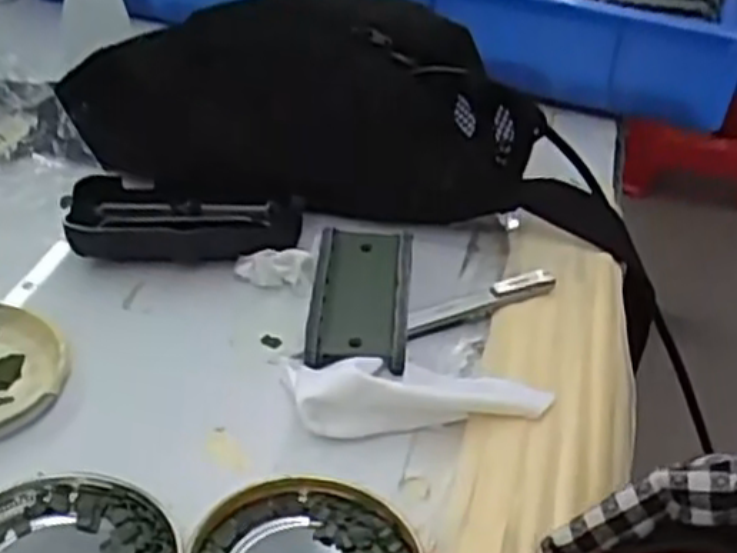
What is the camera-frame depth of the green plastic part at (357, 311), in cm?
43.4
